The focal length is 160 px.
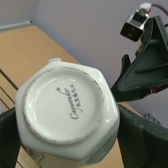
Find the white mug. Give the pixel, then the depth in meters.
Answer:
(67, 121), 0.083 meters

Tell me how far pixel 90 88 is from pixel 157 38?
187 mm

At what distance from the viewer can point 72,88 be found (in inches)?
3.62

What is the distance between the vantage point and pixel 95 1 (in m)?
0.64

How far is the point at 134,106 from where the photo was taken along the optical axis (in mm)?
773

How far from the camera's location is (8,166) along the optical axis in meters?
0.10

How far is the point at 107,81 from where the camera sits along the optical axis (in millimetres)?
767

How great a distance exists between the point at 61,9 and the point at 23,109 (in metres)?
0.72

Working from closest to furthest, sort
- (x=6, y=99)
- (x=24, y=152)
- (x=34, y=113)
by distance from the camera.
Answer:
1. (x=34, y=113)
2. (x=24, y=152)
3. (x=6, y=99)

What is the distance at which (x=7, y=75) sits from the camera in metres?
0.49

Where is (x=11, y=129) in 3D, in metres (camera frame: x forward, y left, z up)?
(0.109, 0.052, -0.033)

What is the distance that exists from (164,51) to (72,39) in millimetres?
575

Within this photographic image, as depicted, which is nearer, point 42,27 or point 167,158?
point 167,158

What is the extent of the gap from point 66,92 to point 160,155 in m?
0.06

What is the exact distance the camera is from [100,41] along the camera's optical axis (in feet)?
2.29

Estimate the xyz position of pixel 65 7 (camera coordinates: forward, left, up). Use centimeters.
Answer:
(69.7, 8.3, 33.5)

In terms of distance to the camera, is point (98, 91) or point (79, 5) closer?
point (98, 91)

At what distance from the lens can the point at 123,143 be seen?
12.0cm
